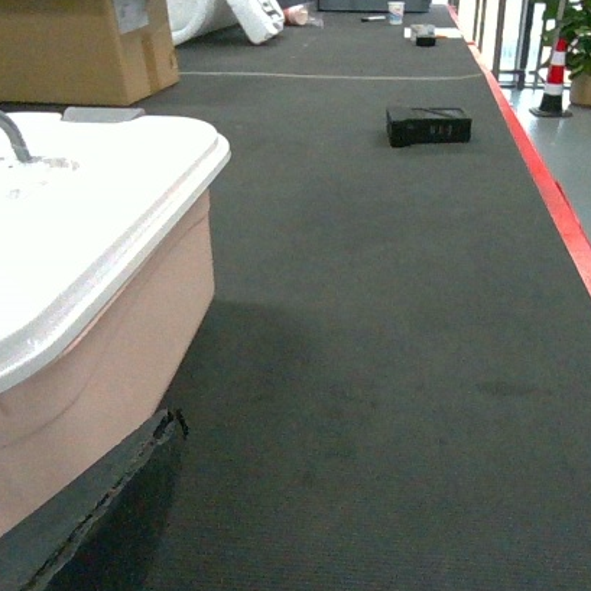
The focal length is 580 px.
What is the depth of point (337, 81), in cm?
141.1
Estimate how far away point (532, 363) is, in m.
0.463
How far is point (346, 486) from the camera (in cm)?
36.0
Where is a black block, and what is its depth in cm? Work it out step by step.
Location: (428, 126)
Edges: (386, 127), (471, 127)
Size in the image = 471 − 386 = 85 px
True size ≈ 14.7 cm
Depth = focal length × true size / size in the image = 580 × 14.7 / 85 = 100.3 cm
